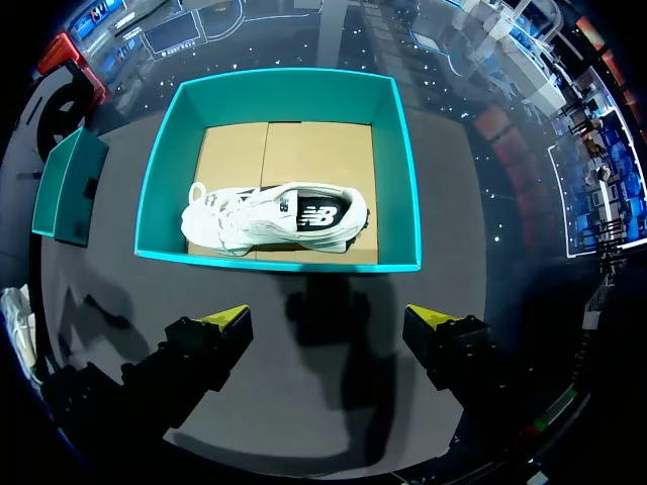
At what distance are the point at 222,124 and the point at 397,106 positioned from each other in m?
0.342

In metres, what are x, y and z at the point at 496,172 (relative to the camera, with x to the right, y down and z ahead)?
(0.478, -0.171, 0.441)

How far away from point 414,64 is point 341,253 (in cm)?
63.8

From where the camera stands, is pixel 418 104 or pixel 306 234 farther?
pixel 418 104

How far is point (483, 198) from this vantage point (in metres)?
0.419

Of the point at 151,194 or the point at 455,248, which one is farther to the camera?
the point at 455,248

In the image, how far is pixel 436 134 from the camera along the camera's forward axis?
0.431 m

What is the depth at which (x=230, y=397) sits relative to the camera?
302 millimetres

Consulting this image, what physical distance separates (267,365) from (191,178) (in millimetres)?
379

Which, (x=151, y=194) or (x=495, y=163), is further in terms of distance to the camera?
(x=495, y=163)

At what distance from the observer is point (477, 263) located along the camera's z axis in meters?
0.390

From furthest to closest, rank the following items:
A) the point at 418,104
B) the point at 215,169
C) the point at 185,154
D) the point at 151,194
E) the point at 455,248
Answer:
1. the point at 418,104
2. the point at 455,248
3. the point at 215,169
4. the point at 185,154
5. the point at 151,194

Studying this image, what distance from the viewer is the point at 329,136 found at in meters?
0.390

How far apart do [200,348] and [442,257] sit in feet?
1.398

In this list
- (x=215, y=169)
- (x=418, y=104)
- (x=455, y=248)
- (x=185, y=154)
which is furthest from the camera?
(x=418, y=104)

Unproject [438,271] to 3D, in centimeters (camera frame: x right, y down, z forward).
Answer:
(22.2, 7.5, 37.8)

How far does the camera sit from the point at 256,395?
1.013 ft

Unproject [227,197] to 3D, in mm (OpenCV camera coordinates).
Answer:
(-142, -52, 286)

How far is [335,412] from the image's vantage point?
315 mm

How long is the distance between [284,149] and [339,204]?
0.165 m

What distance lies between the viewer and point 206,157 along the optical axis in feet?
1.191

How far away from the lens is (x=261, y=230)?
0.255 metres

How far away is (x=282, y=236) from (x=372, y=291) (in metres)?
0.195
